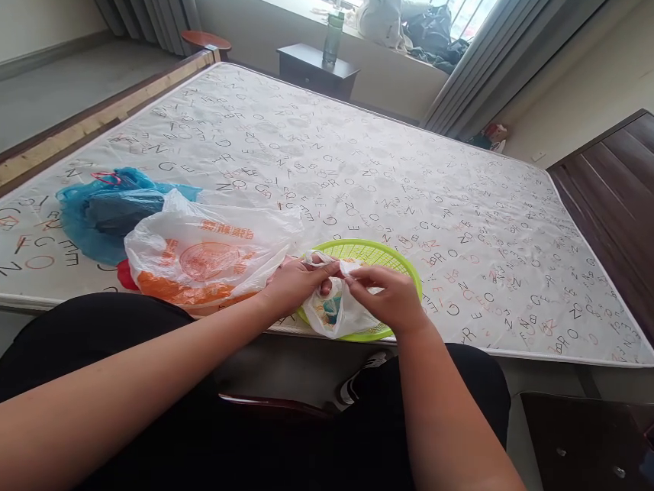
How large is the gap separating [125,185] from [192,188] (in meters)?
0.131

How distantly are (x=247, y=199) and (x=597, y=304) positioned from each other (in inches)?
57.31

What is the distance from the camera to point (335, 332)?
31.7 centimetres

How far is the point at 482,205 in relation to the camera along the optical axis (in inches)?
40.91

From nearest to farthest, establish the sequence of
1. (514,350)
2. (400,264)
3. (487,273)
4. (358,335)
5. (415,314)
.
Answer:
(415,314), (358,335), (400,264), (514,350), (487,273)

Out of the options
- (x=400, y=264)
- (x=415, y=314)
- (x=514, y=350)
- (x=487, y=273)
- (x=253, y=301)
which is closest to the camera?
(x=415, y=314)

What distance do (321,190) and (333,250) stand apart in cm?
46.6

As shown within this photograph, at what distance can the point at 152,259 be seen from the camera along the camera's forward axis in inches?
21.18

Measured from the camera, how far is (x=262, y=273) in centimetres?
53.7

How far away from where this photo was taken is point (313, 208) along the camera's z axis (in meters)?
0.816

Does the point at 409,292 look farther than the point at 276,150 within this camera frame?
No

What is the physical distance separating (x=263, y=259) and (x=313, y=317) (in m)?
0.271

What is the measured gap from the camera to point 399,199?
0.935 metres

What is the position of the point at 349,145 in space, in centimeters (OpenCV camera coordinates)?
(10.9, -59.1, 108.4)

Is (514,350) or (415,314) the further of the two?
(514,350)

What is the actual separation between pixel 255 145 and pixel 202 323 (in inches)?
35.24

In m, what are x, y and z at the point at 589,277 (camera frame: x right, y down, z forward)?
(1.206, 0.193, 0.908)

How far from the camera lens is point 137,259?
0.514 metres

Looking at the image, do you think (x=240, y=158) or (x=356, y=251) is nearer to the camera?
(x=356, y=251)

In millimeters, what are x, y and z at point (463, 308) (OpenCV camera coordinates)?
(433, 263, 682)

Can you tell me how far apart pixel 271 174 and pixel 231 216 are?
1.102ft

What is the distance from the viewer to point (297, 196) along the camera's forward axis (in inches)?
32.83

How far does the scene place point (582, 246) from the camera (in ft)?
3.387
